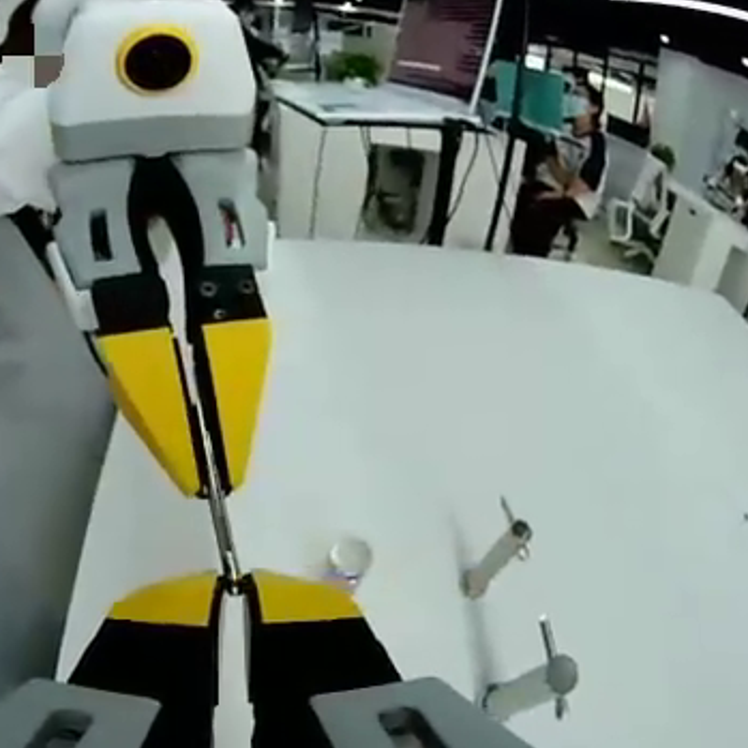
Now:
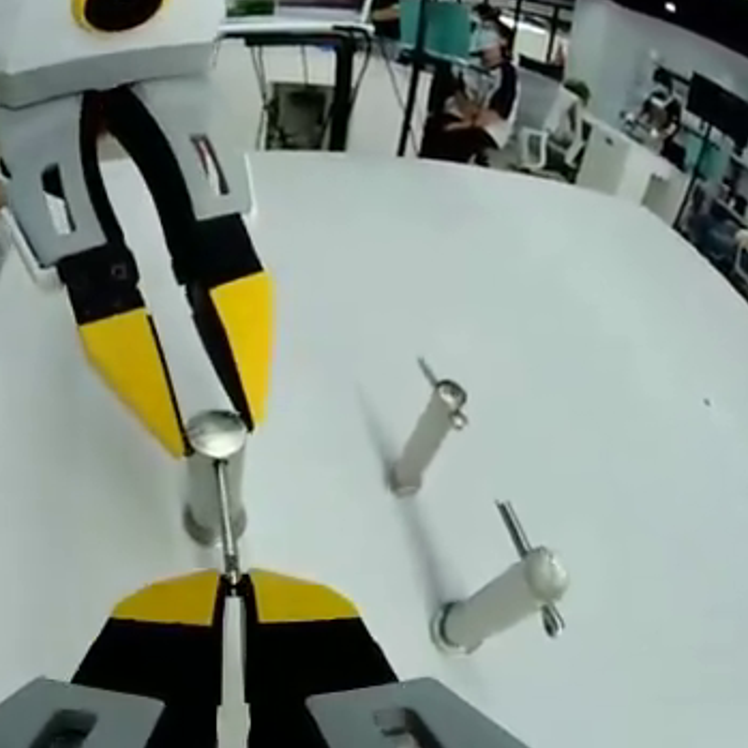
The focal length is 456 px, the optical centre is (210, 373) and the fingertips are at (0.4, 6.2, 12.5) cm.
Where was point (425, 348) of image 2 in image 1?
[497, 462]
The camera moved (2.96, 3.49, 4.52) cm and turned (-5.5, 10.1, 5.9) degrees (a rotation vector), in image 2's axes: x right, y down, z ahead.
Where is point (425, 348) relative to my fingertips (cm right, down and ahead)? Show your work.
Match in image 1: (497, 462)
Lens distortion: too large to triangulate
Depth by eye ≈ 26.5 cm
Right of the camera ≈ 13.6 cm
Down from the camera ≈ -1.6 cm
Offset = (right, down, depth) - fingertips = (13.6, -1.6, 26.5) - (0.4, 6.2, 12.5) = (13.2, -7.8, 14.0) cm
Between the fingers? no
